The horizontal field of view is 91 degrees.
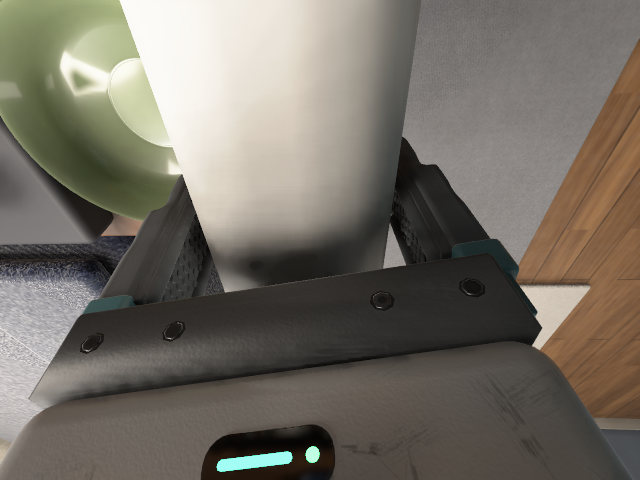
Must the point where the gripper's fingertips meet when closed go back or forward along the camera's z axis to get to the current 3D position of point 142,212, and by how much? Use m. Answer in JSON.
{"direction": "forward", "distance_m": 0.086}

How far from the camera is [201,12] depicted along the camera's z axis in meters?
0.055

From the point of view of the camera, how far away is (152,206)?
240 millimetres

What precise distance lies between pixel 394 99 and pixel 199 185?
5.5 cm

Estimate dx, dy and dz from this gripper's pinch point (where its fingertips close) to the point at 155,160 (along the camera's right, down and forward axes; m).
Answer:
(-0.117, -0.033, 0.094)

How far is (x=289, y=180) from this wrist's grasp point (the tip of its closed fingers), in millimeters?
76

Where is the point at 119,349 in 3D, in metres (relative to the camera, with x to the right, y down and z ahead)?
(-0.041, 0.022, 0.063)

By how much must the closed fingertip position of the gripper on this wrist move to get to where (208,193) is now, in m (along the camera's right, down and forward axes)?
(-0.019, 0.016, -0.066)

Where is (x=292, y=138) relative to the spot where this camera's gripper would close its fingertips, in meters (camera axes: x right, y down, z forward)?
(0.005, 0.006, -0.082)

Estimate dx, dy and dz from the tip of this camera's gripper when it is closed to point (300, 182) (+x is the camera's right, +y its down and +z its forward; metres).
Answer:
(0.007, 0.015, -0.074)

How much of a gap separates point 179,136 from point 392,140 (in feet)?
0.178

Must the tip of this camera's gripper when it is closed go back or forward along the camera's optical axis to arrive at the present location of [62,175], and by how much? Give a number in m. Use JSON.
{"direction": "forward", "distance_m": 0.065}

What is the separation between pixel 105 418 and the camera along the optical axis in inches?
2.06

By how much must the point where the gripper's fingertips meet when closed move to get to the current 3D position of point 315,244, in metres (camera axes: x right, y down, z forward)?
(0.010, 0.030, -0.060)

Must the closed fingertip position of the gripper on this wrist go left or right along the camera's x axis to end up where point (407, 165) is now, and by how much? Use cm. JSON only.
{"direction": "right", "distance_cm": 4.4}

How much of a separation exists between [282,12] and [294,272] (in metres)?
0.066

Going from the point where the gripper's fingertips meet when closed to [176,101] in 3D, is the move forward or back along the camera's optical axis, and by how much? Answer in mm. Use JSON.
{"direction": "back", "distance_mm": 82}

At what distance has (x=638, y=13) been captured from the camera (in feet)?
2.693

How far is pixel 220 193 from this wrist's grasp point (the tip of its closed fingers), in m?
0.071

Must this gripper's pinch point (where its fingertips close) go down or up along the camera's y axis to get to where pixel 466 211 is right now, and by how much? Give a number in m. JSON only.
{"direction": "down", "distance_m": 0.020}
